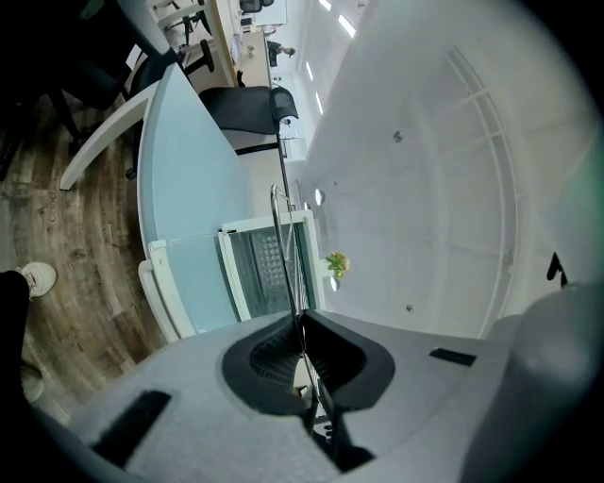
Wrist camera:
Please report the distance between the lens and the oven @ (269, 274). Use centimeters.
approx. 62.8 cm
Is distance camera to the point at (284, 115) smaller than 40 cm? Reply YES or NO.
NO
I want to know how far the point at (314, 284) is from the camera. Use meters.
approx. 0.396 m
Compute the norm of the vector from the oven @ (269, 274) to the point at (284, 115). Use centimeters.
approx. 94.9 cm
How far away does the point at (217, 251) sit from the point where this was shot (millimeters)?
approx. 349 mm
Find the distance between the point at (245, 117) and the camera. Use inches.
approx. 26.9 in
